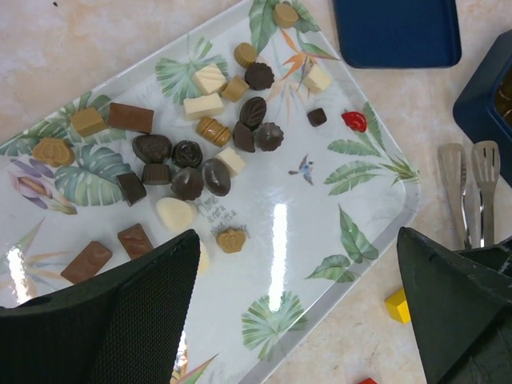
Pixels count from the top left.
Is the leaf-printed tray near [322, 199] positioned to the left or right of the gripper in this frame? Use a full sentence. Relative to the end effector, the leaf-printed tray near [322, 199] falls on the right.
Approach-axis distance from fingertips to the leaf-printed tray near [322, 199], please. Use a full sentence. Along where the gripper points, the separation between its tips and the leaf-printed tray near [322, 199] is 16.1 cm.
